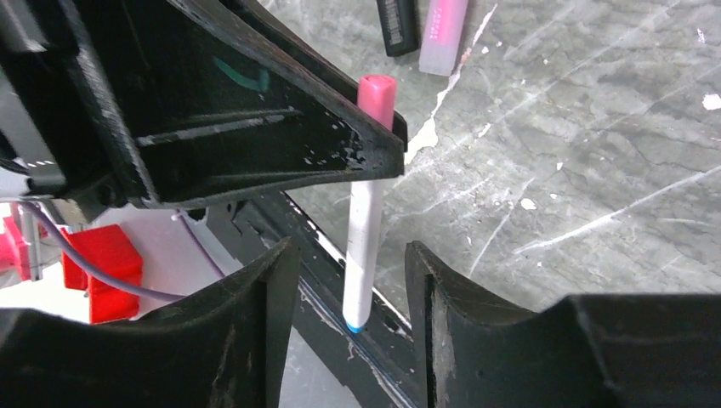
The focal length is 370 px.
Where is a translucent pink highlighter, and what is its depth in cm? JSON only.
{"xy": [445, 33], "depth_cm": 21.9}
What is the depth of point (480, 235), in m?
0.246
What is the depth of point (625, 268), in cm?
19.9
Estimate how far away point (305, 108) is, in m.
0.114
